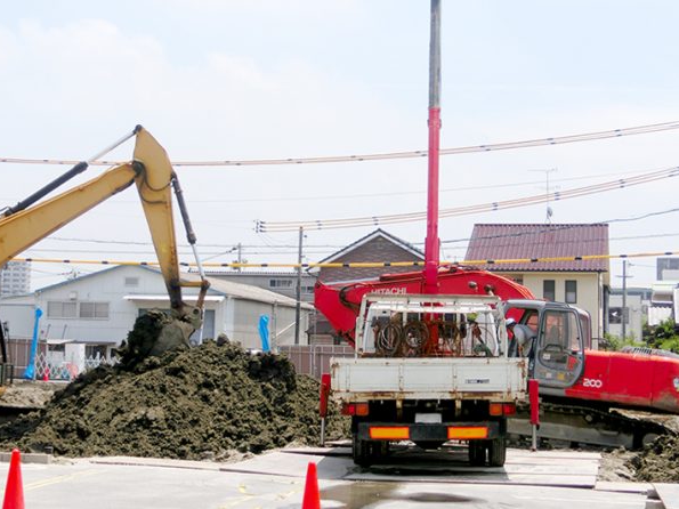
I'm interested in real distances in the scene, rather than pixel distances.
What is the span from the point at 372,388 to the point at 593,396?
7045mm

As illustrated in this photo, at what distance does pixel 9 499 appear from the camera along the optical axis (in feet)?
31.9

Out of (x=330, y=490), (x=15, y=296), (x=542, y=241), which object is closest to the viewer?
(x=330, y=490)

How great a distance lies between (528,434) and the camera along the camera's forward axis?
2020 centimetres

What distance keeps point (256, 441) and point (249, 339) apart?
4006 centimetres

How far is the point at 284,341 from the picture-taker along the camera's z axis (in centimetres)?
6377

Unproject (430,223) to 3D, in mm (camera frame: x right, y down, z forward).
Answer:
(1669, -573, 19930)

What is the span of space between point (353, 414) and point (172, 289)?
6646 millimetres

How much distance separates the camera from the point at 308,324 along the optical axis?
2603 inches

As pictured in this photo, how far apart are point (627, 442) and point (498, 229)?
115 ft

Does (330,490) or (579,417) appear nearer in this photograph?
(330,490)

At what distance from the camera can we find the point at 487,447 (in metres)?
15.9

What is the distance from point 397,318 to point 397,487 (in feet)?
12.3

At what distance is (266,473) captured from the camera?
15.0 metres

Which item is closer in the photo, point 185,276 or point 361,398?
point 361,398

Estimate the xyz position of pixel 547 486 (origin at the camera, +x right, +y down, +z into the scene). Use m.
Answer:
(2.68, 3.00, 14.08)

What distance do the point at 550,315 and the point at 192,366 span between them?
6648 millimetres

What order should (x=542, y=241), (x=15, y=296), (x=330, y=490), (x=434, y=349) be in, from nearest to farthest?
(x=330, y=490)
(x=434, y=349)
(x=542, y=241)
(x=15, y=296)

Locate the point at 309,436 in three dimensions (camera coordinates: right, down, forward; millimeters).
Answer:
(-516, 3165, 18951)

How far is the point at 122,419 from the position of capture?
17.8m

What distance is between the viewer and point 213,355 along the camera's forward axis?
20.1 meters

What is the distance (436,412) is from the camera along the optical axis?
1513 centimetres

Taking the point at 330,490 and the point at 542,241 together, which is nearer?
the point at 330,490
